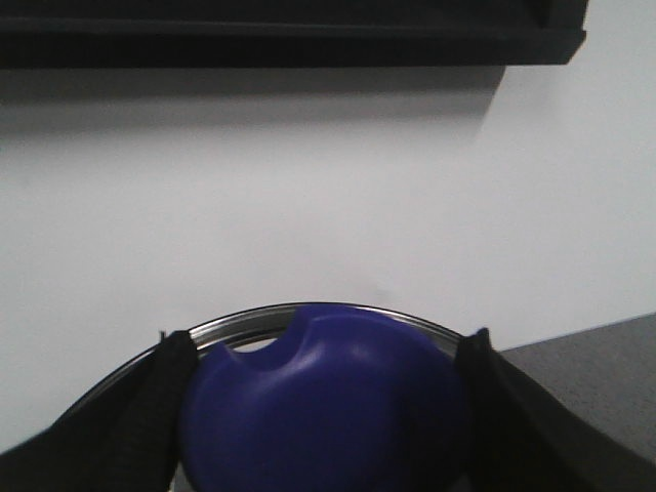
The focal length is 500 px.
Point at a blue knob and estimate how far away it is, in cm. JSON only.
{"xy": [352, 404], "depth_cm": 11.3}
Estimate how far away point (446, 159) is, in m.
0.441
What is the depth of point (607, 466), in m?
0.068
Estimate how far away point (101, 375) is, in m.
0.391
